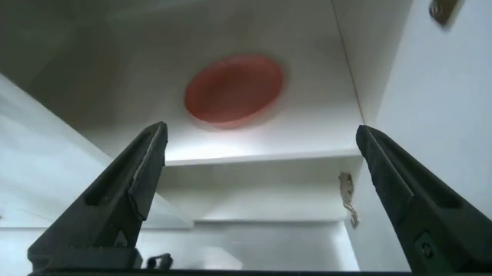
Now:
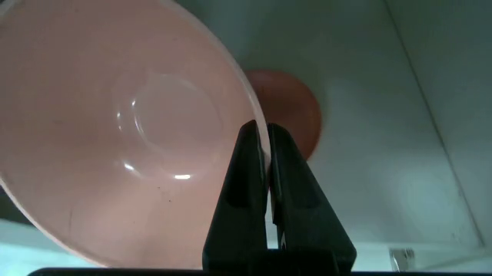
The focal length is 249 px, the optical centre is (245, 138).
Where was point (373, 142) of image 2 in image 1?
[311, 92]
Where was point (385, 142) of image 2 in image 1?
[318, 91]
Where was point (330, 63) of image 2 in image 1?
[291, 47]
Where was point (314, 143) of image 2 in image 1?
[275, 94]
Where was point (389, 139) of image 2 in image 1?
[321, 89]
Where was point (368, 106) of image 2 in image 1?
[311, 72]
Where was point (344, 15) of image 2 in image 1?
[303, 17]
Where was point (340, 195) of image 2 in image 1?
[288, 121]
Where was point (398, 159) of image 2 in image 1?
[325, 100]
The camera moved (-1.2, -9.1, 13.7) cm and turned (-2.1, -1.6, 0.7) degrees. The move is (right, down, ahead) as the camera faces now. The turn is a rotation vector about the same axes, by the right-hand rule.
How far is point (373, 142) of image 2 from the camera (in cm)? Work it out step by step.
Same point in image 1: (311, 92)
Lens distortion: small
Corrected for the turn = (311, 92) rotated by (2.1, 1.6, -0.7) degrees = (318, 81)
Parallax in y = 81 - 142 = -61 px
Pixels from centre = 81 - 138 = -57 px
Depth = (focal length * move down - pixels from centre * move ahead) / parallax = (249 * (-9.1) - (-57) * 13.7) / (-61) = (-2265.9 - (-780.9)) / (-61) = -1485 / (-61) = 24.3 cm
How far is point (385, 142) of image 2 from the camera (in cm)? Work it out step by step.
Same point in image 1: (318, 91)
Lens distortion: small
Corrected for the turn = (318, 91) rotated by (2.1, 1.6, -0.7) degrees = (326, 80)
Parallax in y = 80 - 142 = -62 px
Pixels from centre = 80 - 138 = -58 px
Depth = (focal length * move down - pixels from centre * move ahead) / parallax = (249 * (-9.1) - (-58) * 13.7) / (-62) = (-2265.9 - (-794.6)) / (-62) = -1471.3 / (-62) = 23.7 cm
